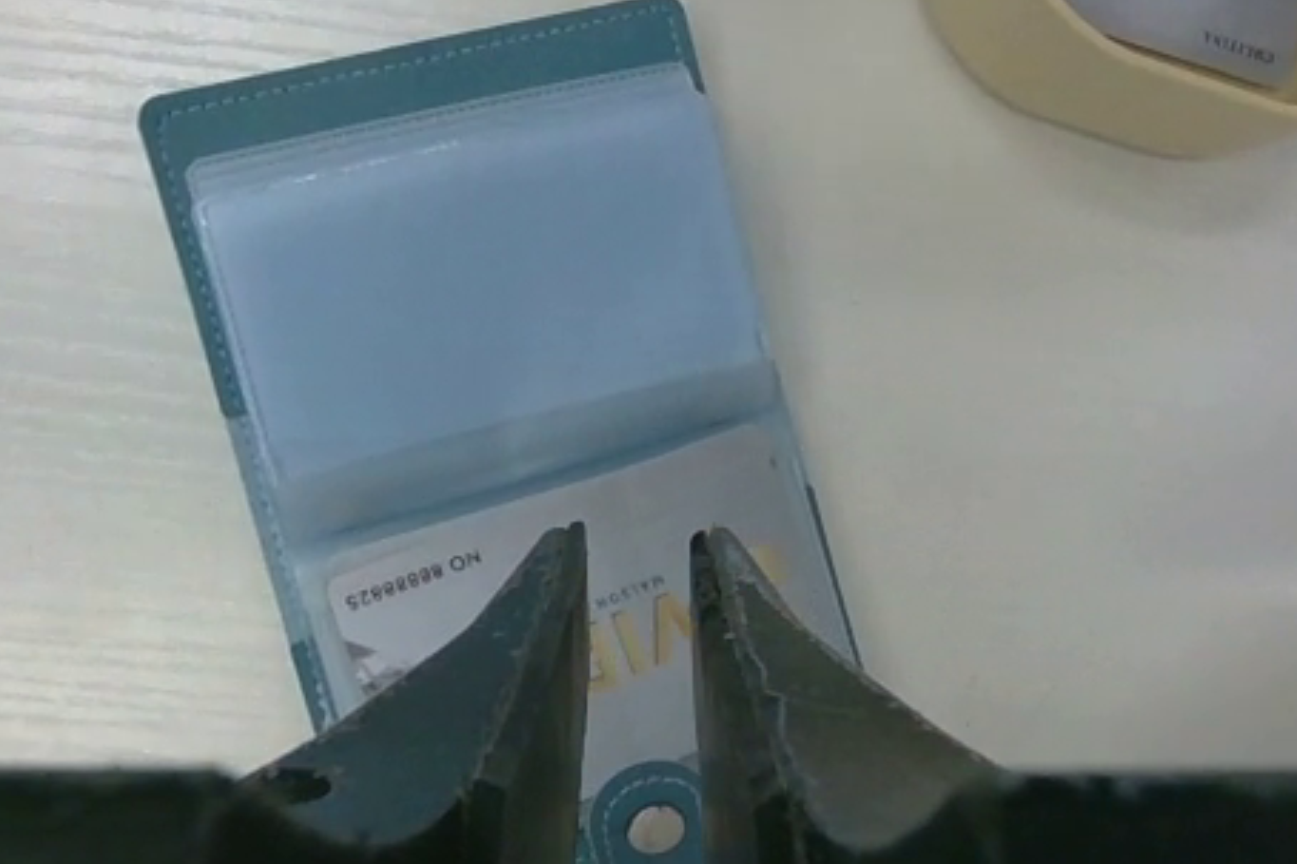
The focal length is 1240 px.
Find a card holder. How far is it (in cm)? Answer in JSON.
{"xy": [448, 201], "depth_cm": 22.3}
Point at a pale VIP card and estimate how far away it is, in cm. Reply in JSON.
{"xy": [417, 585], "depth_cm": 22.0}
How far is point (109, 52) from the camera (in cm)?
22.2
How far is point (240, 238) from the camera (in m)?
0.214
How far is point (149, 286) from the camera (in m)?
0.222
